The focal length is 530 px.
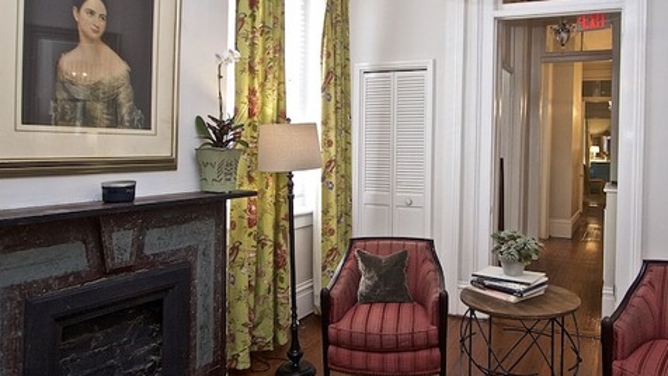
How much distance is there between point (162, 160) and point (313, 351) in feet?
5.85

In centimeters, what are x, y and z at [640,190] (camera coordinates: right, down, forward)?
(224, 2, 364)

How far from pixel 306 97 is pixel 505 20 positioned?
1.79m

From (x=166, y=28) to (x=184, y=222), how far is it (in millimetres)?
982

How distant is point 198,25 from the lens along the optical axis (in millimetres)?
2953

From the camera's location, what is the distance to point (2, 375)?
2.11 metres

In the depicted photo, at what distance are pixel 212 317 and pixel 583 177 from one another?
345 inches

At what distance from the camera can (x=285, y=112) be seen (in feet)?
12.0

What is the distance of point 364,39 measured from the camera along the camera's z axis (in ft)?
15.3

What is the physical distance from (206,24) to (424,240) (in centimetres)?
183

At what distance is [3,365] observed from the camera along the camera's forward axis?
6.92 feet

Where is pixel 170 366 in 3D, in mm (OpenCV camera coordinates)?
(-786, 872, 2743)

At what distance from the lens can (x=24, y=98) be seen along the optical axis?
2.20 metres

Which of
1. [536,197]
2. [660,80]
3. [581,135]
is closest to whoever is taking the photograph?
[660,80]

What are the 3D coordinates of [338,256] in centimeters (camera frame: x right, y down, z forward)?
(6, 56, 441)

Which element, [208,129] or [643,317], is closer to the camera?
[643,317]

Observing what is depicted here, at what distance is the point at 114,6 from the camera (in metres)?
2.49

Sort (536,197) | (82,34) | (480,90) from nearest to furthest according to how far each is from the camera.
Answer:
(82,34) → (480,90) → (536,197)

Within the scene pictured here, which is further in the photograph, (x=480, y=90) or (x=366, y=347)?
(x=480, y=90)

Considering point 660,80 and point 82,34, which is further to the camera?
point 660,80

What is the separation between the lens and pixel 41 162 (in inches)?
88.8

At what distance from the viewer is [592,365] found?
3354 mm

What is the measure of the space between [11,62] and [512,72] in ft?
15.5
